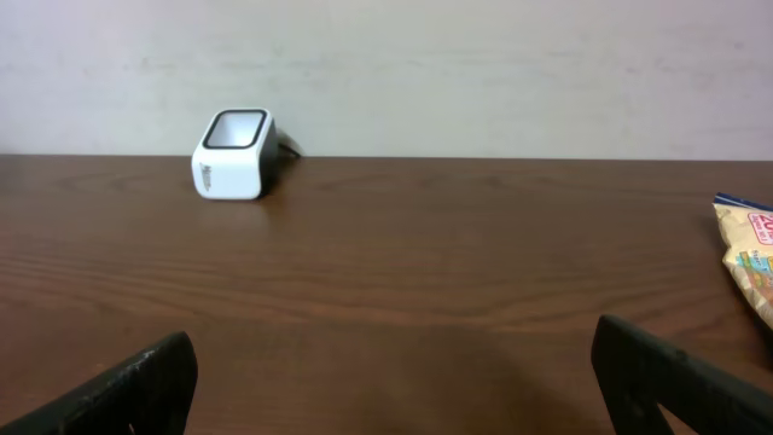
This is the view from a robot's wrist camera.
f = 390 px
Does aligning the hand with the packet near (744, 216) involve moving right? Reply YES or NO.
YES
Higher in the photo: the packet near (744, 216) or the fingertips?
The packet near (744, 216) is higher in the photo.
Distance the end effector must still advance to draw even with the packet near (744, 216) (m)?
About 0.271 metres along the axis.
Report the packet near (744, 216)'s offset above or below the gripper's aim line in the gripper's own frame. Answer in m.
Move 0.086 metres down.
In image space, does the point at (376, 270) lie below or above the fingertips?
The point at (376, 270) appears above the fingertips in the image.
